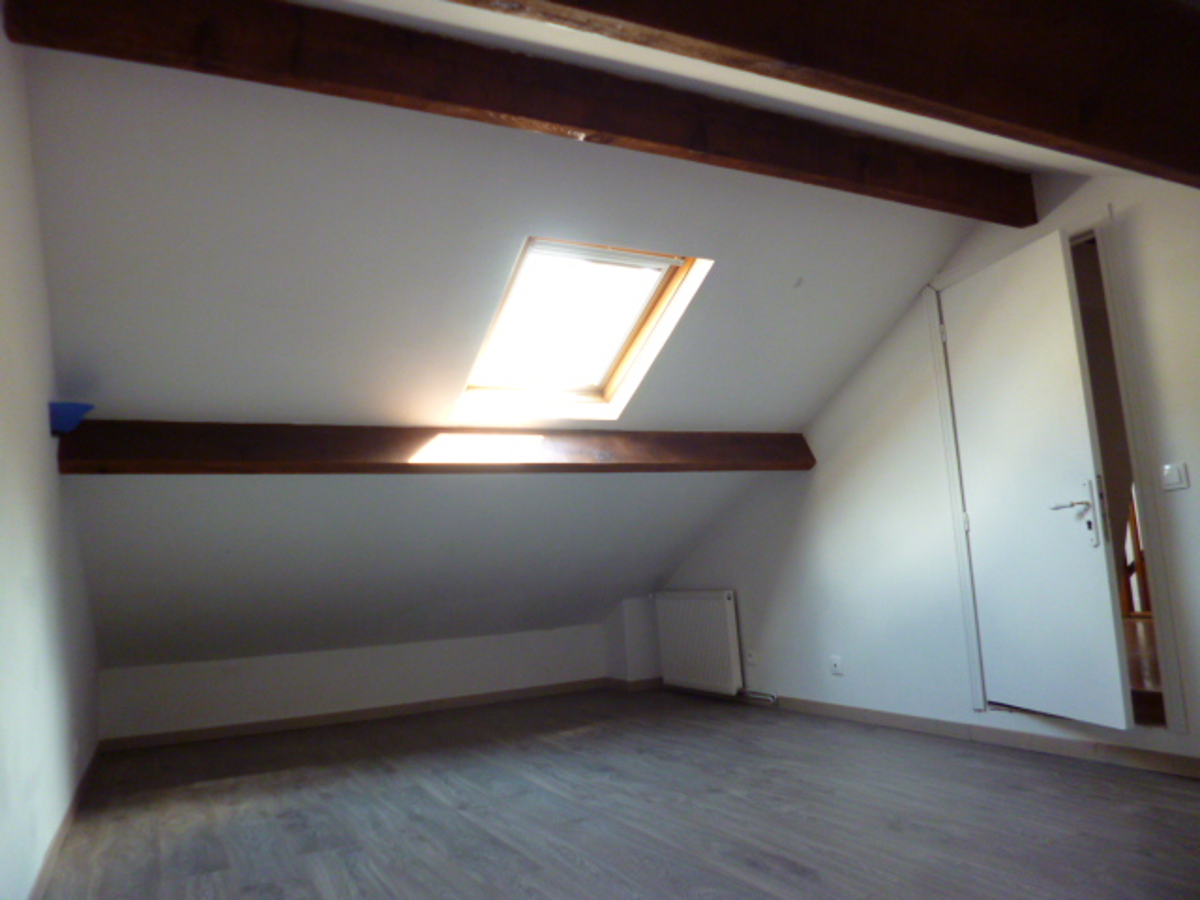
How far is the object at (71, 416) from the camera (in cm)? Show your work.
Opposite edges: (48, 409), (92, 409)
Physical size ≈ 14.3 cm
Apparent size = 92 - 48 = 44 px
Focal length ≈ 830 px
Depth = focal length · physical size / apparent size = 830 · 14.3 / 44 = 269.8 cm
